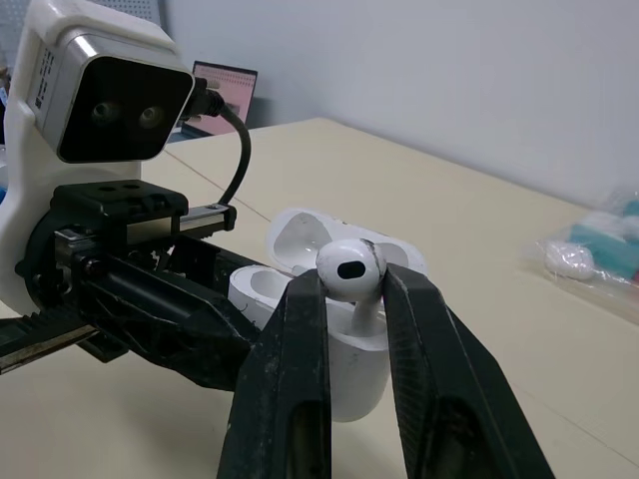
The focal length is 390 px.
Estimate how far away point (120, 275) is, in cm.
11.5
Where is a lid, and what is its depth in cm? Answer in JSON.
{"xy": [298, 234], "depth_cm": 12.8}
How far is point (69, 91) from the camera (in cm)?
10.8
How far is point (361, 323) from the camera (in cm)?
9.8
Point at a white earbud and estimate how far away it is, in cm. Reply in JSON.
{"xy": [351, 264], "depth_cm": 9.0}
